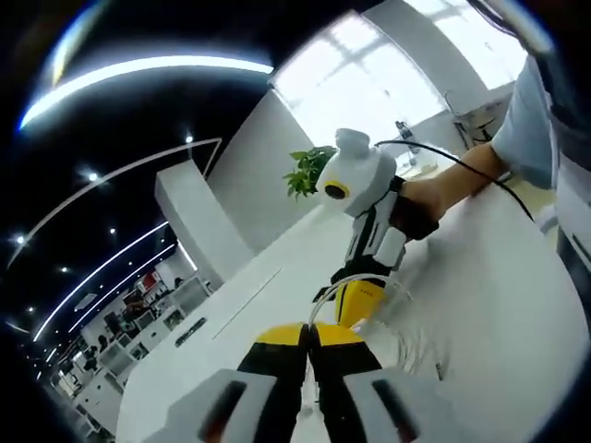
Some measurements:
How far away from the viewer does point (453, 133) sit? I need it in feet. 5.0
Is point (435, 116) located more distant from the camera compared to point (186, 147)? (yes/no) No.
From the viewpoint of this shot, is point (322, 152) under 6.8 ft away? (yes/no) Yes.
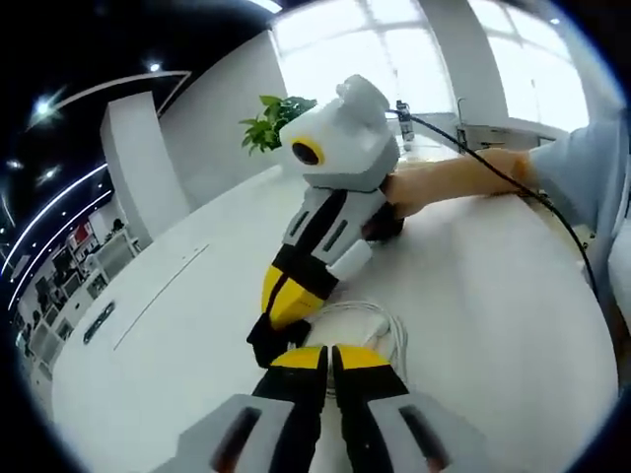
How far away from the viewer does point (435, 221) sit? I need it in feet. 0.8
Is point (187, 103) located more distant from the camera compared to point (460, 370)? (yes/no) Yes.
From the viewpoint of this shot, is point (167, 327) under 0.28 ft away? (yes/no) No.
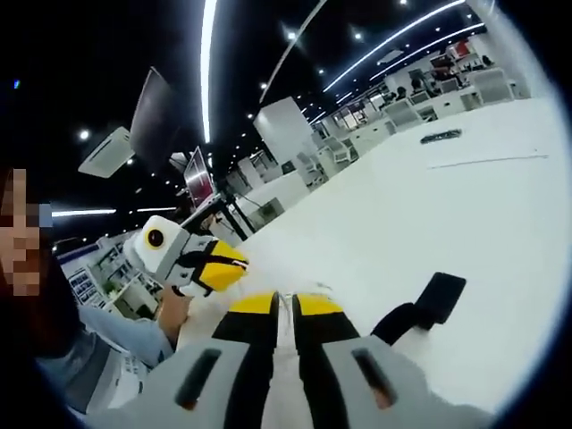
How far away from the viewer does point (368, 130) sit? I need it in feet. 8.5
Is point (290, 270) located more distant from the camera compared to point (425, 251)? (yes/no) Yes.
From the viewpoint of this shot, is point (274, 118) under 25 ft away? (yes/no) Yes.
